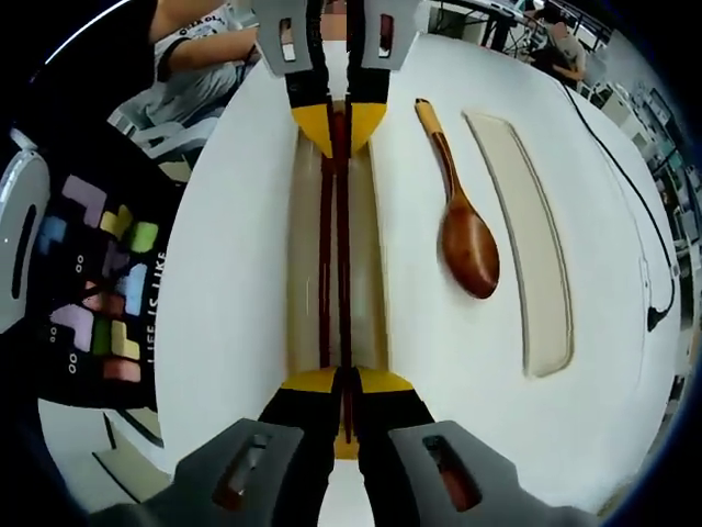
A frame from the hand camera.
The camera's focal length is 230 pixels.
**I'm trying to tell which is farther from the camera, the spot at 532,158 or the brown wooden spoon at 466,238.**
the spot at 532,158

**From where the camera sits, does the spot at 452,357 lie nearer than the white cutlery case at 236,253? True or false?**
true

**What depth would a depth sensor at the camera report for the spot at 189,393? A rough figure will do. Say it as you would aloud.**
one hundred twenty-one millimetres

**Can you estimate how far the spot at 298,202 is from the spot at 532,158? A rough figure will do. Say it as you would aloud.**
two hundred twenty-five millimetres

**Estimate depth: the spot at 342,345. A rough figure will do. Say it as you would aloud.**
one hundred twenty-two millimetres

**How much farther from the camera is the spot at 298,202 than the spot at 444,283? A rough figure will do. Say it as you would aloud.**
twenty millimetres

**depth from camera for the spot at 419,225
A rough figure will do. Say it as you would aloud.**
one hundred forty-three millimetres

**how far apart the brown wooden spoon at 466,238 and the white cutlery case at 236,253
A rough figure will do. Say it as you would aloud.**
one hundred fifty millimetres

